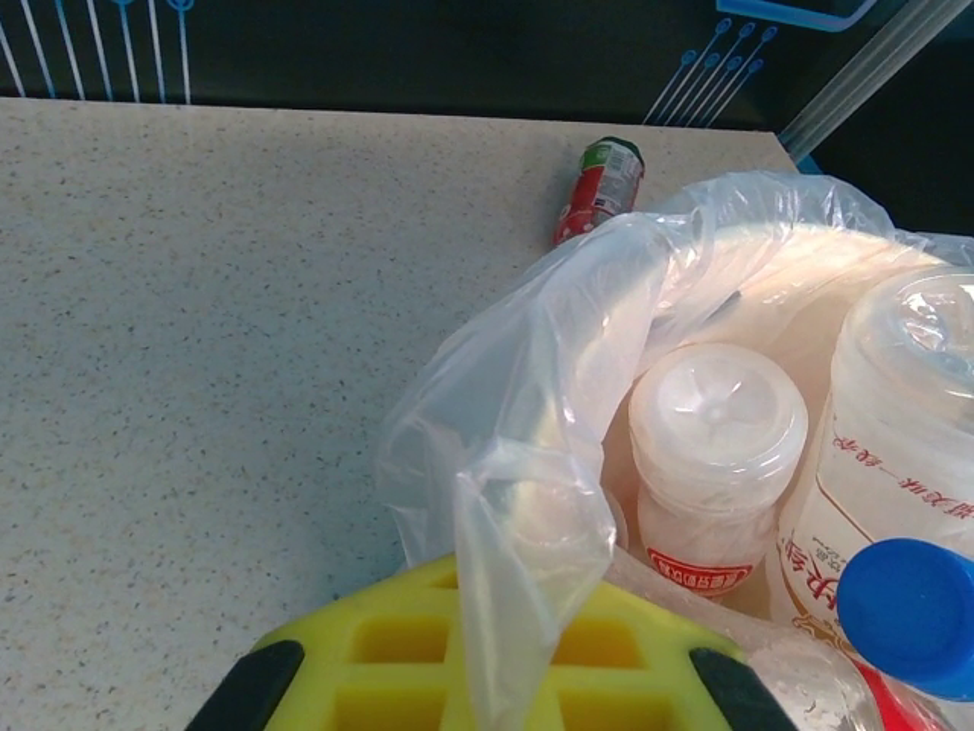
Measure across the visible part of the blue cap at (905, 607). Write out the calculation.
Actual span: about 2.9 cm
Endpoints: (905, 539), (905, 681)
Apparent span = 681 - 539 = 142 px
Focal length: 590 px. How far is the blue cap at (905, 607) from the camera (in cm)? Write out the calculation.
Distance from the camera = focal length * actual span / apparent span = 590 * 2.9 / 142 = 12.0 cm
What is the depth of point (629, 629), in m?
0.07
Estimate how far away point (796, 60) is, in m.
0.71
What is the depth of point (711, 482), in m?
0.14
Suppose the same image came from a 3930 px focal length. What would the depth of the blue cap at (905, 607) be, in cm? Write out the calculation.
Distance from the camera = focal length * actual span / apparent span = 3930 * 2.9 / 142 = 80.3 cm
